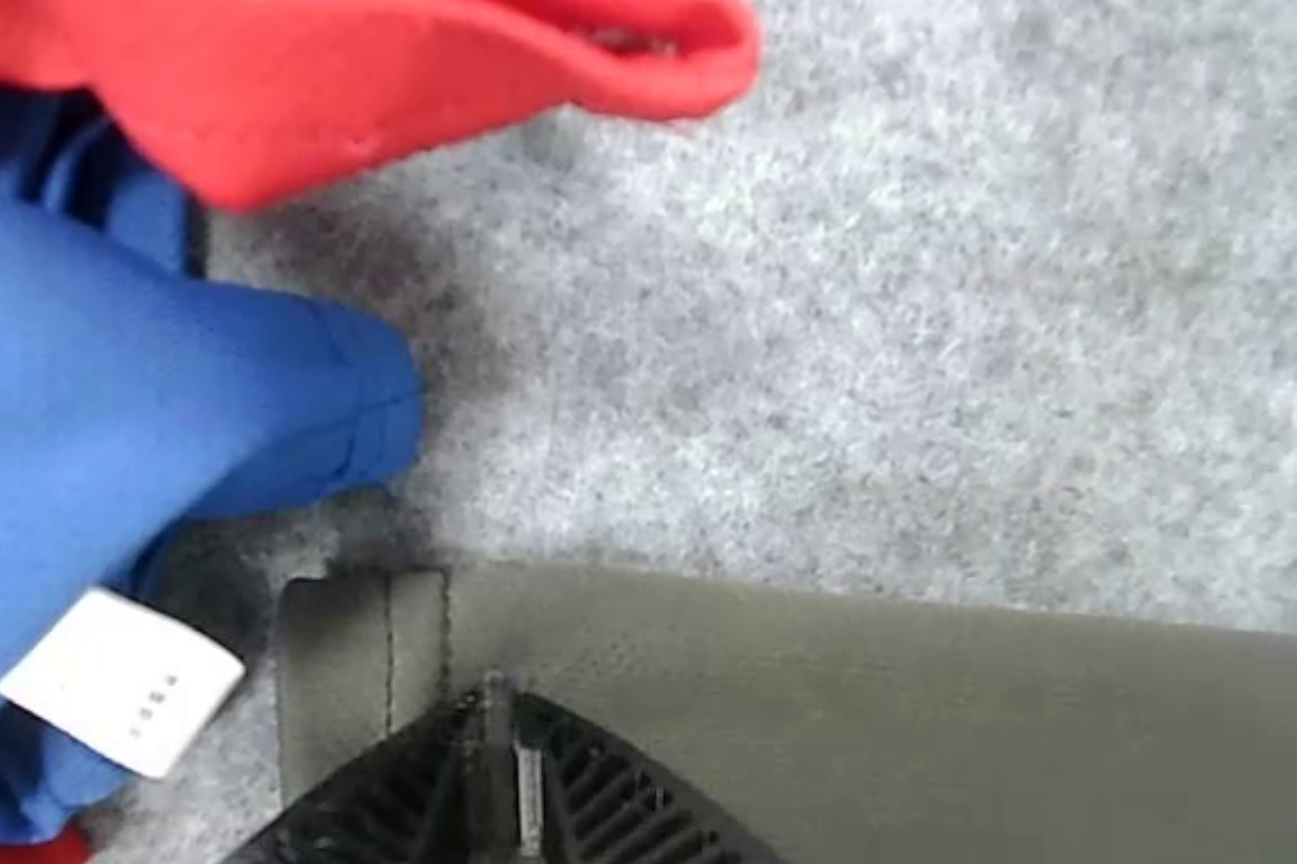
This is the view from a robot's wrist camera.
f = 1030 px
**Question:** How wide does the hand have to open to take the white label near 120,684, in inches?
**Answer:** approximately 0.6 in

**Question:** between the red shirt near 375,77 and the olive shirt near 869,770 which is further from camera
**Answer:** the olive shirt

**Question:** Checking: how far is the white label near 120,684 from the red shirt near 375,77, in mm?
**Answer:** approximately 54 mm

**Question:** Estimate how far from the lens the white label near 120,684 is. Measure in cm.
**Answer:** approximately 8.9 cm

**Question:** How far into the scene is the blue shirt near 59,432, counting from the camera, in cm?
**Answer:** approximately 8.1 cm

